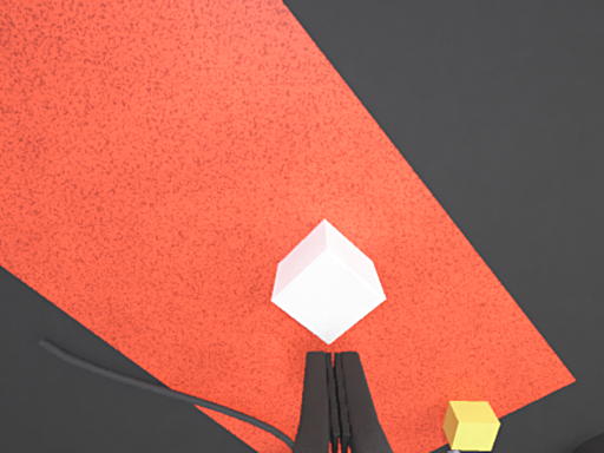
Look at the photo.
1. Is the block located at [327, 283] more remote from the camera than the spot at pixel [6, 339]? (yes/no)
no
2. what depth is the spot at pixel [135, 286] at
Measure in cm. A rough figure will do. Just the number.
21
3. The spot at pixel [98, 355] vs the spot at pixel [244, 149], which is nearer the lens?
spot at pixel [244, 149]
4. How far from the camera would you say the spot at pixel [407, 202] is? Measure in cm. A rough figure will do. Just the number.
18
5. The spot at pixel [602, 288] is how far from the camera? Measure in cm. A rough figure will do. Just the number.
20
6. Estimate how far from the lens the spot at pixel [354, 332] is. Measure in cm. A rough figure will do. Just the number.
22
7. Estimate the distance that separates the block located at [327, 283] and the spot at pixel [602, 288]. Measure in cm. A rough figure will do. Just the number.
18
